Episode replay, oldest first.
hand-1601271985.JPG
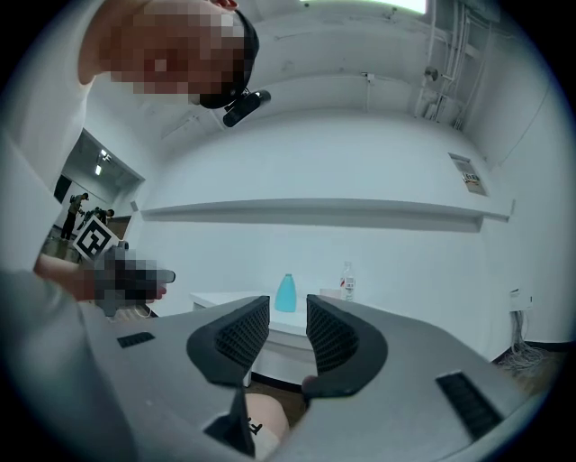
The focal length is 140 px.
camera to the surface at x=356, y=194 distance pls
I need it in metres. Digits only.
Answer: 0.95
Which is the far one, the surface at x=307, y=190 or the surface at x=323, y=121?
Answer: surface at x=323, y=121
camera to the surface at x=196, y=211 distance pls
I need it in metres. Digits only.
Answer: 1.54
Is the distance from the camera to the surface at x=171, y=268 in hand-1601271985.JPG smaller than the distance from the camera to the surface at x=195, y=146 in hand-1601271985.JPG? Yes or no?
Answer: yes
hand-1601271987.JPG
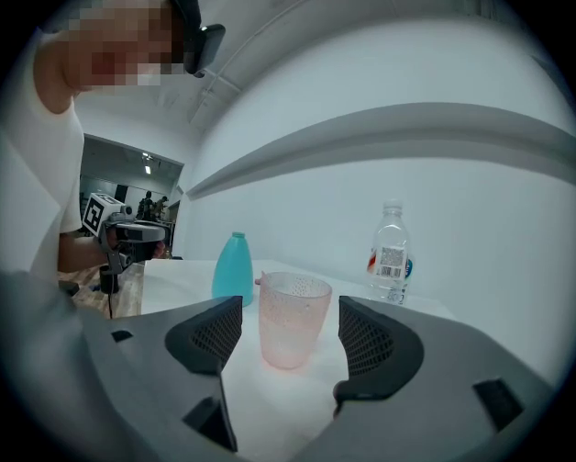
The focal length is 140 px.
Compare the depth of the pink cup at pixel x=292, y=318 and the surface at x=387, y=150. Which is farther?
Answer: surface at x=387, y=150
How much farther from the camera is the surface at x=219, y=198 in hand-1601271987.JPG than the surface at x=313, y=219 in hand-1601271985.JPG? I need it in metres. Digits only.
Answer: 0.44
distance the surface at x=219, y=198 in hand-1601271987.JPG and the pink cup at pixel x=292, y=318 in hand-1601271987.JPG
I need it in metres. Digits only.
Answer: 1.75
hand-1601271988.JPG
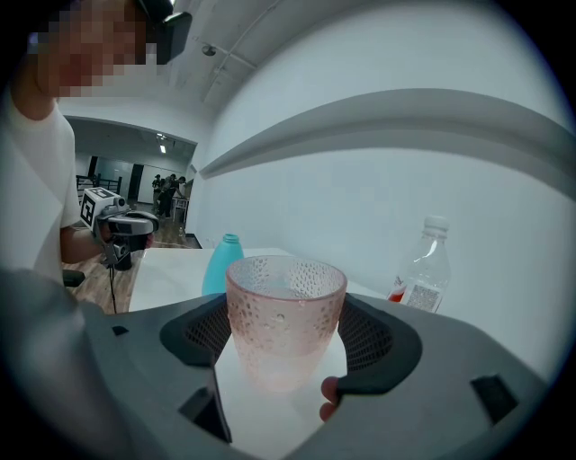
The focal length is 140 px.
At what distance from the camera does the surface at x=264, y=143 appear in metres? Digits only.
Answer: 1.00
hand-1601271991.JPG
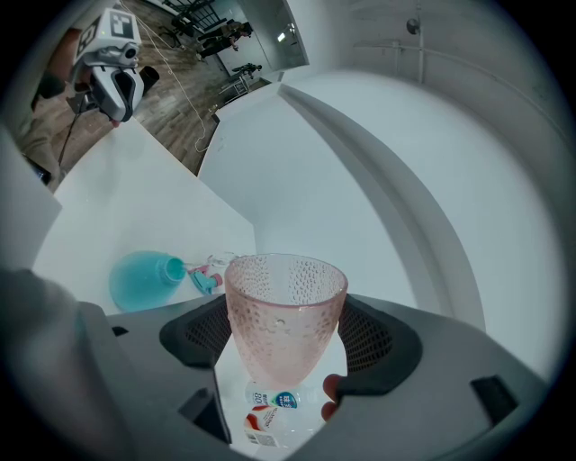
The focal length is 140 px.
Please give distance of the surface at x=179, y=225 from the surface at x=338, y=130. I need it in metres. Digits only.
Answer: 1.14
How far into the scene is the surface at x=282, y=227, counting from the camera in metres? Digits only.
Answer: 0.67
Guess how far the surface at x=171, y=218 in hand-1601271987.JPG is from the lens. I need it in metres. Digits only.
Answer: 3.99
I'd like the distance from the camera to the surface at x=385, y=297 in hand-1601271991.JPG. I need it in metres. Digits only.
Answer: 0.41
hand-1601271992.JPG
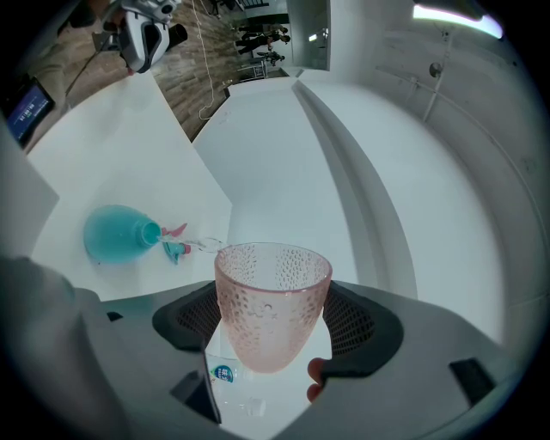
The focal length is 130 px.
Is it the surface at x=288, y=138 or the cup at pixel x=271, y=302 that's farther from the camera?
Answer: surface at x=288, y=138
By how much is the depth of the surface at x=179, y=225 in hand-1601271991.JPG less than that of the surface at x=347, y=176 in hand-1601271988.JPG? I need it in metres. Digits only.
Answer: 0.31
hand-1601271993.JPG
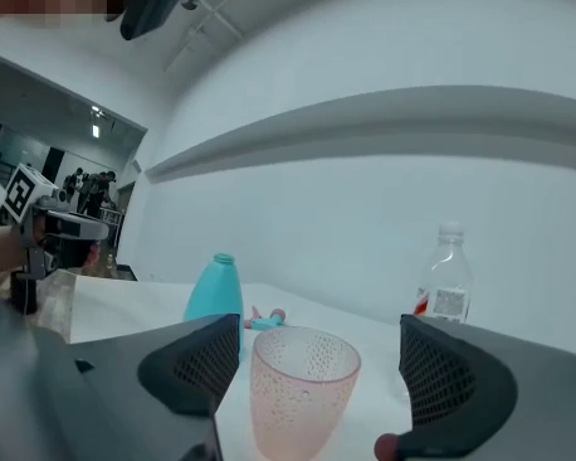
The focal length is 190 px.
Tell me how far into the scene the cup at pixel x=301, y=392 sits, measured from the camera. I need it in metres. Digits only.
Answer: 0.09
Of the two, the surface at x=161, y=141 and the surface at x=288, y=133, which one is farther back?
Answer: surface at x=161, y=141
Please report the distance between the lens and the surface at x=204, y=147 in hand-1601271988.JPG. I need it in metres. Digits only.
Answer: 2.59
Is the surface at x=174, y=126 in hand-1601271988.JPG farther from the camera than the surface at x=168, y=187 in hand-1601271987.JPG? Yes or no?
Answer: no
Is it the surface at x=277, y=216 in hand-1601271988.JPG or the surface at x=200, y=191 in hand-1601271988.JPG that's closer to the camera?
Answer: surface at x=277, y=216 in hand-1601271988.JPG
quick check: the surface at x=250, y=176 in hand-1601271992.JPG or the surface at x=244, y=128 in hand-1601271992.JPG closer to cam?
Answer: surface at x=250, y=176 in hand-1601271992.JPG
